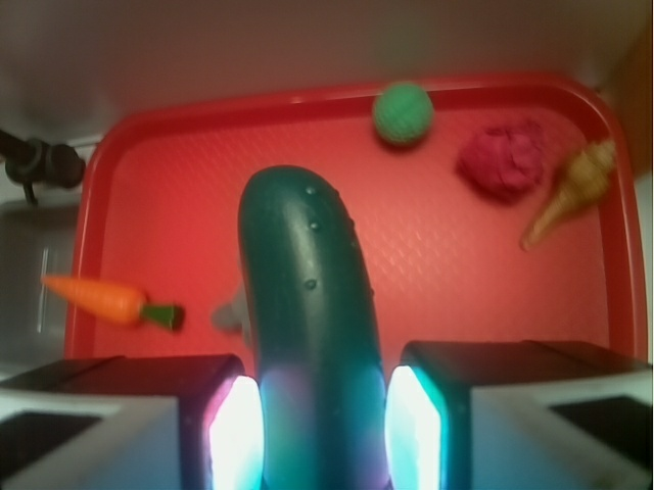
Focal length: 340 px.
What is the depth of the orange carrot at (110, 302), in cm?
26.4
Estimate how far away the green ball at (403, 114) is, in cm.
22.3
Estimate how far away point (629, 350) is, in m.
0.18
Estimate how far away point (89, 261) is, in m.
0.27
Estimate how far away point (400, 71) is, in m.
0.23
